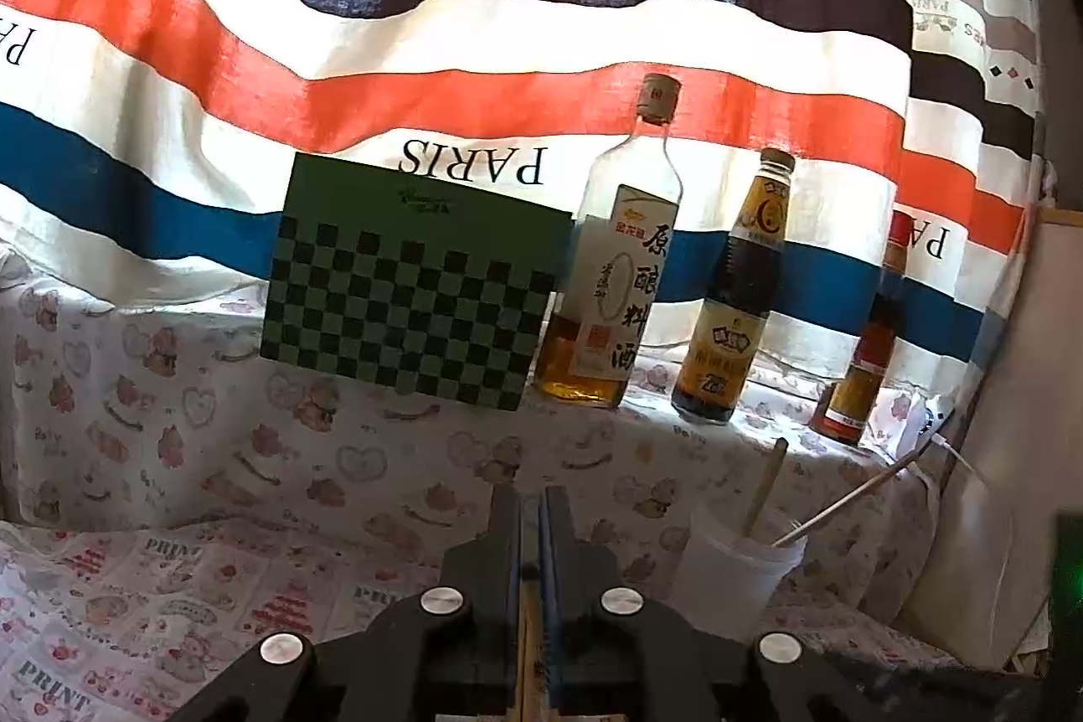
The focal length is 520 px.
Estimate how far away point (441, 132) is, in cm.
39.2
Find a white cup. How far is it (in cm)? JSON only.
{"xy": [730, 590], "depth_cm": 33.1}
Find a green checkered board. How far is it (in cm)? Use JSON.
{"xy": [410, 293], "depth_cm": 30.4}
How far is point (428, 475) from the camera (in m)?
0.354
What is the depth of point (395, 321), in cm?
30.8
